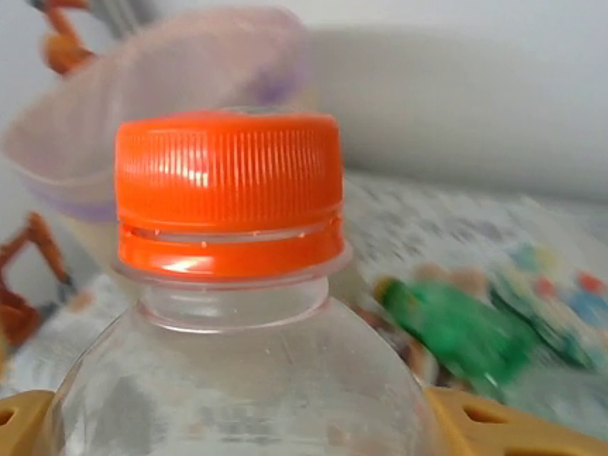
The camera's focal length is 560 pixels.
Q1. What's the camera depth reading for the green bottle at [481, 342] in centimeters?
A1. It's about 44.7 cm away.

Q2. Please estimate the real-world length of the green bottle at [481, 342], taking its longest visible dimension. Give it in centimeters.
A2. Somewhere around 13.7 cm.

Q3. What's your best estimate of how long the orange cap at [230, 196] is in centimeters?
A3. Somewhere around 3.2 cm.

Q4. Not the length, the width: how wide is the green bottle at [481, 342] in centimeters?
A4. 5.9 cm wide.

